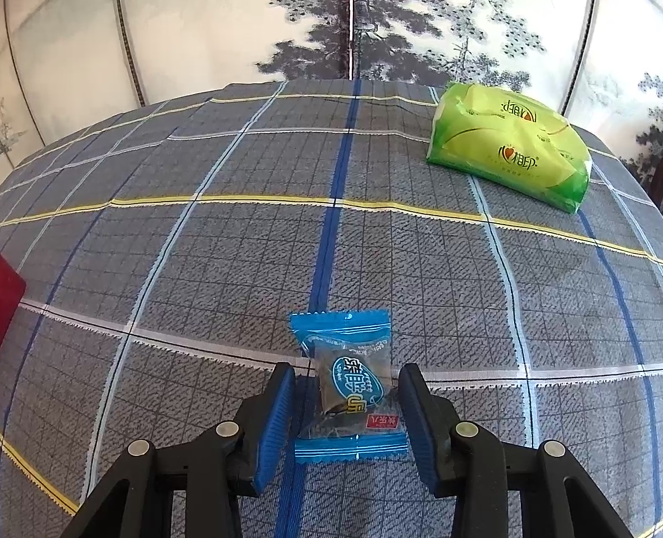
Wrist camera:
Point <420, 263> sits 161 mm from the camera.
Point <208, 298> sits 152 mm from the camera.
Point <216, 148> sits 257 mm from the camera.
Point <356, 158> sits 230 mm from the camera.
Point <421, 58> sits 450 mm from the camera.
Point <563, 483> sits 43 mm from the camera.
